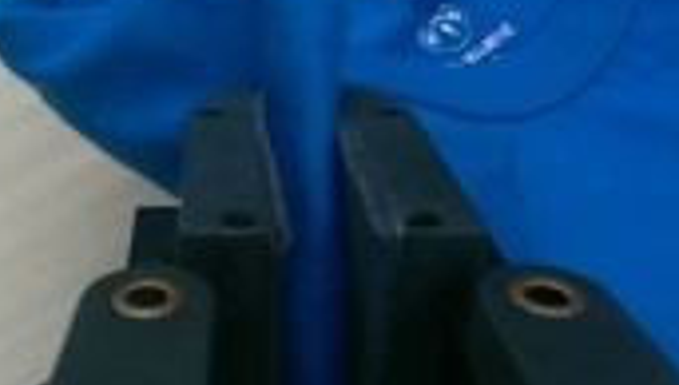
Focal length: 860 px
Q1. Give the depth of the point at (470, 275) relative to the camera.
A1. 0.083 meters

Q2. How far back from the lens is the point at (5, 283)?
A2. 0.184 meters

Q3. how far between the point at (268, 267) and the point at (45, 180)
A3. 0.136 meters

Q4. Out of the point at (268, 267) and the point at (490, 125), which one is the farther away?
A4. the point at (490, 125)

